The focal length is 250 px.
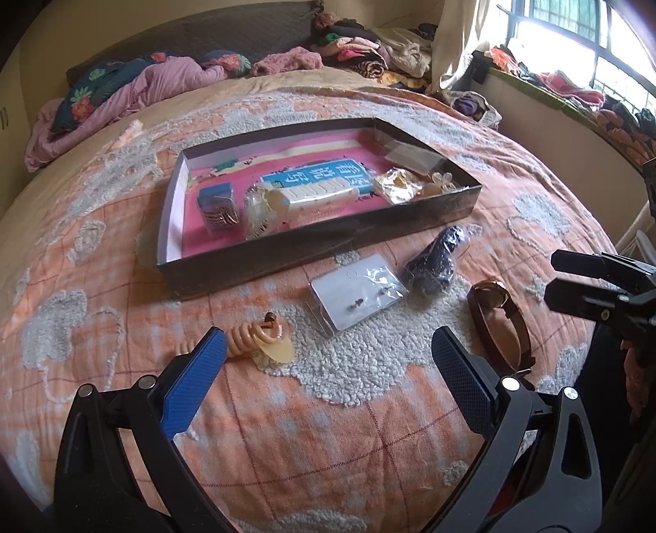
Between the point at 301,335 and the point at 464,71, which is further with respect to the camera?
the point at 464,71

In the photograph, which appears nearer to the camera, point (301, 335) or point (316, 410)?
point (316, 410)

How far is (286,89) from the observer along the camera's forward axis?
0.641 meters

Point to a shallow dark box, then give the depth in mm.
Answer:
(320, 256), 197 mm

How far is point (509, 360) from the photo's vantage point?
14.7 cm

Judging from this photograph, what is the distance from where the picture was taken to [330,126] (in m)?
0.344

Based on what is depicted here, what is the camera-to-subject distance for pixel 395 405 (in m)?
0.132

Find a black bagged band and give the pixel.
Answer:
[439,258]

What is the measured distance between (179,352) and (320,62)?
5.065 ft

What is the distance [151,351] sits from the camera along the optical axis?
0.140 metres

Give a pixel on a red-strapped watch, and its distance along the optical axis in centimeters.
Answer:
[498, 316], 17.2 centimeters

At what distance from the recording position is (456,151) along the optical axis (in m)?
0.356

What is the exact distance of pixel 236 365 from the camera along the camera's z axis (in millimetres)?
144

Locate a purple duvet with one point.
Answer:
(123, 94)

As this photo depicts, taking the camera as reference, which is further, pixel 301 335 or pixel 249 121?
pixel 249 121

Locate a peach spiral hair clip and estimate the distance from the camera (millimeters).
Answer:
[263, 338], 141 millimeters

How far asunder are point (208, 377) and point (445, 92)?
6.027 ft

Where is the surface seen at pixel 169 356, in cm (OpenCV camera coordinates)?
(-10.8, 6.5, 14.0)

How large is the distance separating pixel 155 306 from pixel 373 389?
170 mm

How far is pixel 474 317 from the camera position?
17.1 centimetres

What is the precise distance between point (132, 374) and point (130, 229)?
0.575ft

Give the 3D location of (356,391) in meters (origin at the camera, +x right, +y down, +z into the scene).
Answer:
(0.017, 0.079, 0.138)

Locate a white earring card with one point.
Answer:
(357, 299)
